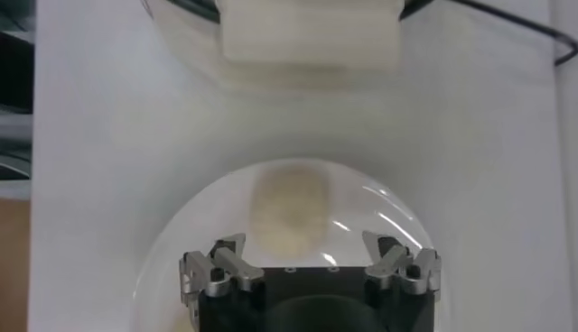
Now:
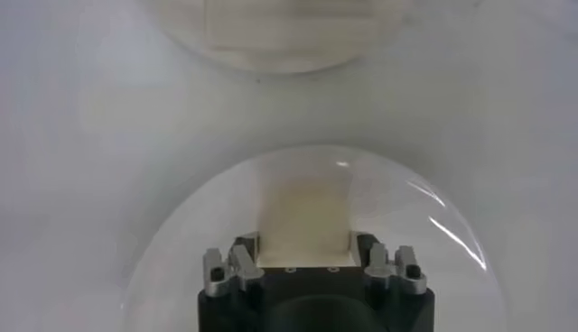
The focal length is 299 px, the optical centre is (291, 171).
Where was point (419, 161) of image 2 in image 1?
[386, 174]
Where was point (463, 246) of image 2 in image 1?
[418, 246]
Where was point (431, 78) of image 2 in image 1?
[399, 105]
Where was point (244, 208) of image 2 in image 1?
[237, 208]
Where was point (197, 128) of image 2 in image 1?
[200, 138]
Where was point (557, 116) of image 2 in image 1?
[503, 141]
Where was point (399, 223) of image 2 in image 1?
[366, 225]
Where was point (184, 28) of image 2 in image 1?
[193, 53]
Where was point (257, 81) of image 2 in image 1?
[253, 101]
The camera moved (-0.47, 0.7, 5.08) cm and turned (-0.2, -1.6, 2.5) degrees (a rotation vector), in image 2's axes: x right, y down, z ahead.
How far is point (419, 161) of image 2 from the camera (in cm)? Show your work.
Match in image 1: (386, 174)
Lens distortion: small
Corrected for the turn = (386, 174) rotated by (0.2, 1.6, -2.5) degrees = (395, 169)
Shift in x = 395 − 419 = -24 px
Pixels from centre = 395 − 291 = 104 px
Depth = (focal length × move right − pixels from centre × move ahead) / shift = (299 × (-0.47) − 104 × 5.08) / (-24) = (-140.53 − 528.32) / (-24) = -668.85 / (-24) = 27.9 cm
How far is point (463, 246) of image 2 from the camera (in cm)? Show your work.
Match in image 1: (418, 246)
Lens distortion: small
Corrected for the turn = (418, 246) rotated by (0.2, 1.6, -2.5) degrees = (431, 240)
Shift in x = 431 − 463 = -32 px
Pixels from centre = 431 − 291 = 140 px
Depth = (focal length × move right − pixels from centre × move ahead) / shift = (299 × (-0.47) − 140 × 5.08) / (-32) = (-140.53 − 711.2) / (-32) = -851.73 / (-32) = 26.6 cm
